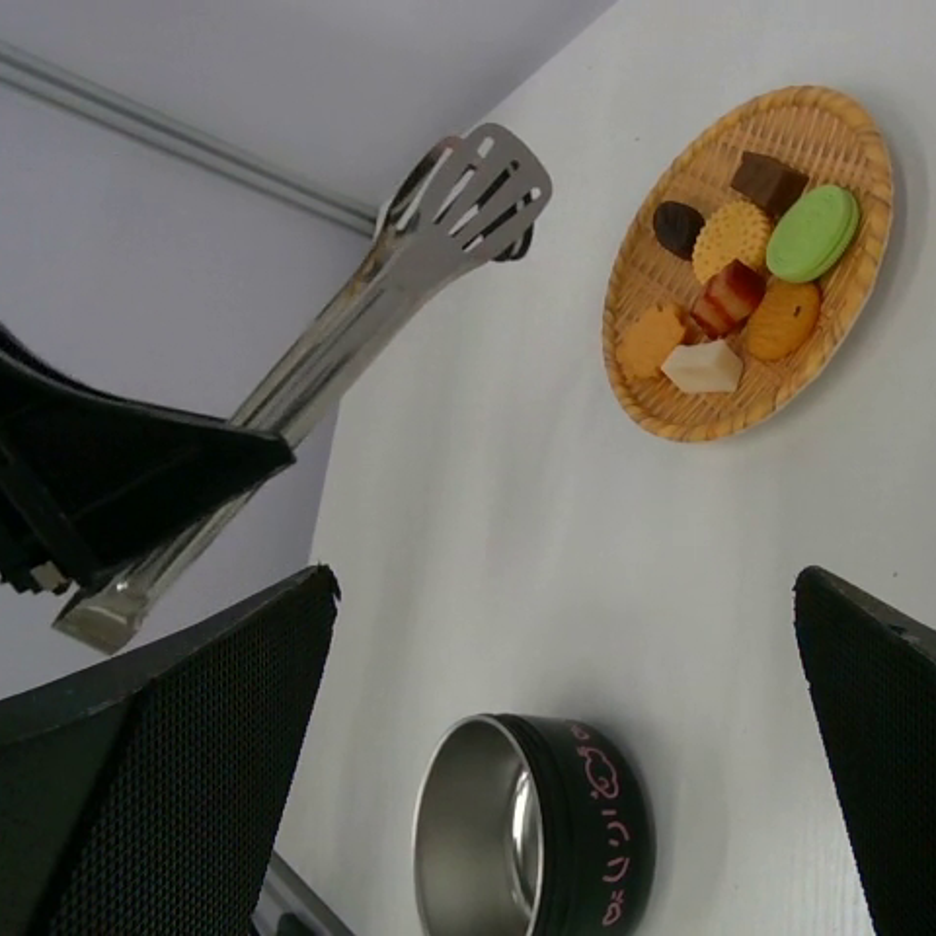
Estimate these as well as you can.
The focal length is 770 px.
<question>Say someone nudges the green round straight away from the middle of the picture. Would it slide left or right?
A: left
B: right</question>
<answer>B</answer>
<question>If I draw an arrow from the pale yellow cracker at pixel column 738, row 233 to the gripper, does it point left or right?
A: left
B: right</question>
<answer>A</answer>
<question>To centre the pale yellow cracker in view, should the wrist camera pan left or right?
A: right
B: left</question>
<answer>A</answer>
